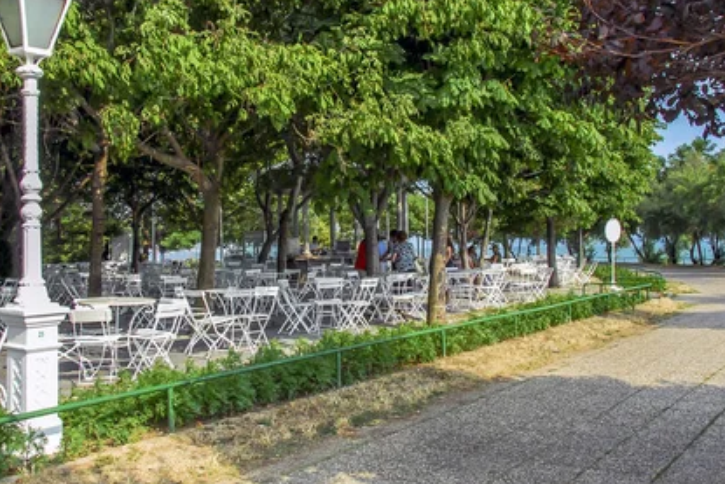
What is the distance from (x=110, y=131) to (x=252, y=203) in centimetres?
2551

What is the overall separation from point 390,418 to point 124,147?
484cm

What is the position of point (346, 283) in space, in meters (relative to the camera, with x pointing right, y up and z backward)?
(-0.29, -0.77, -13.74)

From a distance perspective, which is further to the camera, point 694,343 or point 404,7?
point 694,343

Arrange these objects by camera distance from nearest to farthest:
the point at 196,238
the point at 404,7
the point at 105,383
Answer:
the point at 105,383
the point at 404,7
the point at 196,238

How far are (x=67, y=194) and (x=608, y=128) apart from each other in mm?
14263

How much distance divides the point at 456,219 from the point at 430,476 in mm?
20043

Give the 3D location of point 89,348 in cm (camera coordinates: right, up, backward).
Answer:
(-371, -145, -1012)

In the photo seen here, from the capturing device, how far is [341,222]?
5425 centimetres

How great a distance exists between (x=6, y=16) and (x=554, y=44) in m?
4.06

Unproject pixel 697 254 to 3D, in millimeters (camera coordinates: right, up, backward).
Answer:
(24140, -870, -54538)

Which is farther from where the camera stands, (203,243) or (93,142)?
(203,243)

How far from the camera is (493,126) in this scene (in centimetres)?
973

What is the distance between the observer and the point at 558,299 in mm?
13946

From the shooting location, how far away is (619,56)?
4238 millimetres

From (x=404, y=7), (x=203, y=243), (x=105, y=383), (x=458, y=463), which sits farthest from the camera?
(x=203, y=243)

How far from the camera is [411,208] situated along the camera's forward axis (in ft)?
184

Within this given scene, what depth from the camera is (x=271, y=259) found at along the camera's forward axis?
1113 inches

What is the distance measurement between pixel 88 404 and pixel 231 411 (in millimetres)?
1493

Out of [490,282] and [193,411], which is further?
[490,282]

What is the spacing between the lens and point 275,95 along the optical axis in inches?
332

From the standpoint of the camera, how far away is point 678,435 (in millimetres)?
6329

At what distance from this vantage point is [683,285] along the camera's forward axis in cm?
2822
